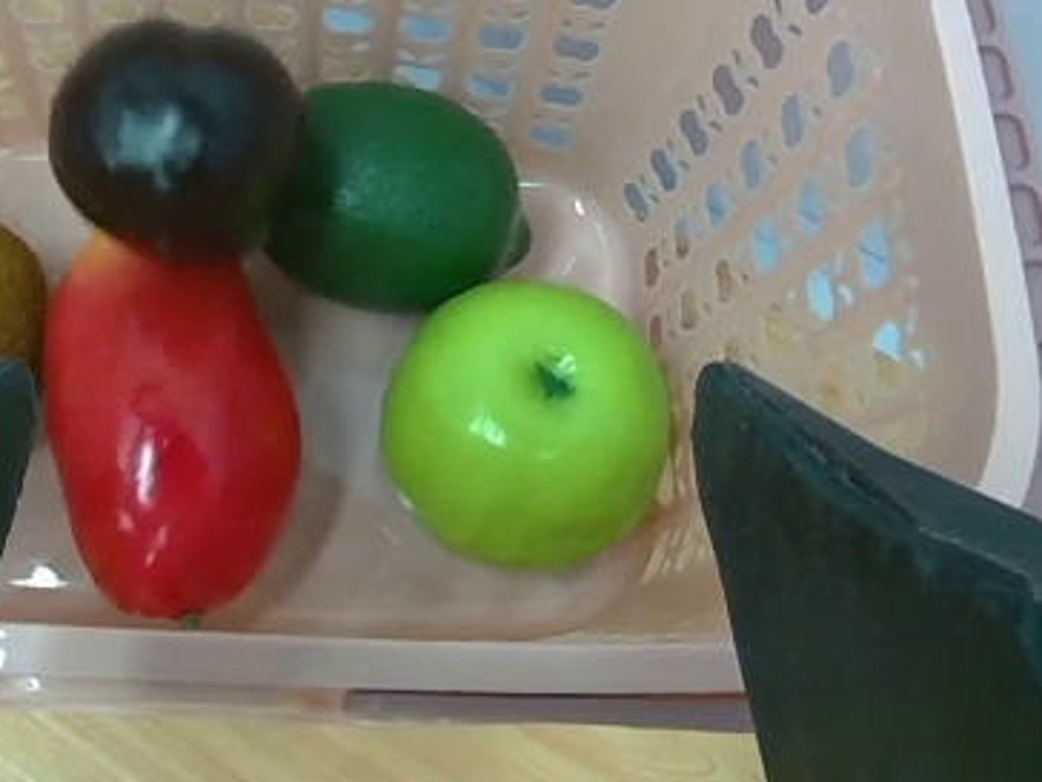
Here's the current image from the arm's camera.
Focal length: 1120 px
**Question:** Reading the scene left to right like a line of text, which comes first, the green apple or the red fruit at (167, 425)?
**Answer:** the red fruit

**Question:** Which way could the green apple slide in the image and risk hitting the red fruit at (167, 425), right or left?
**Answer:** left

